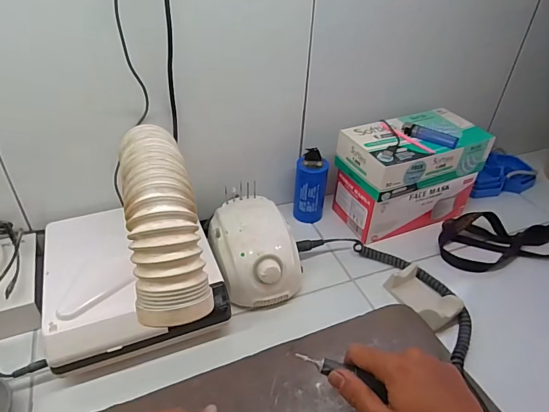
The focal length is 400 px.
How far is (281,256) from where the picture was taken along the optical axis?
1.707 ft

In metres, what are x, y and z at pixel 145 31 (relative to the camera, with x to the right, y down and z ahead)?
(-0.149, -0.201, 0.467)

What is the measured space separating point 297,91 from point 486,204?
414 mm

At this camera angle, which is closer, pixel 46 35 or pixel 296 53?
pixel 46 35

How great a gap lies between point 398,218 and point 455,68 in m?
0.33

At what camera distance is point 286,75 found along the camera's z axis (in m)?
0.59

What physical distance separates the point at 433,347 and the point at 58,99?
0.54 meters

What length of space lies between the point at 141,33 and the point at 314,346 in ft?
1.36

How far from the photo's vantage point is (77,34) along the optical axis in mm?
469

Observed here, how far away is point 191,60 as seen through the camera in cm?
55.6

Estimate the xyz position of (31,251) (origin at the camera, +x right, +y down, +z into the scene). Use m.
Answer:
(-0.316, 0.059, 0.527)

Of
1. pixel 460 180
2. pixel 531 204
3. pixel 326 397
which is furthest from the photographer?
pixel 531 204

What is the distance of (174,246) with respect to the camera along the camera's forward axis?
0.32 meters

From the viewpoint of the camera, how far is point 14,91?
0.47m

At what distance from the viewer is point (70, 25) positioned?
46.2 cm

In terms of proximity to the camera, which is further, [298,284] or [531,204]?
[531,204]

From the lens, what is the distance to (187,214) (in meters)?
0.33

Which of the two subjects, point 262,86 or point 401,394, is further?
point 262,86

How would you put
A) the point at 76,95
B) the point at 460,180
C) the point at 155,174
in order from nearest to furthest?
the point at 155,174
the point at 76,95
the point at 460,180

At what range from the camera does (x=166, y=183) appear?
33.1 cm

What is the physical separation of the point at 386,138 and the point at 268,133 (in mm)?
177

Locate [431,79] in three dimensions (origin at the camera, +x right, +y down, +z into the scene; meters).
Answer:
(0.293, -0.236, 0.754)

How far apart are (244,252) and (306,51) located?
29.0 centimetres
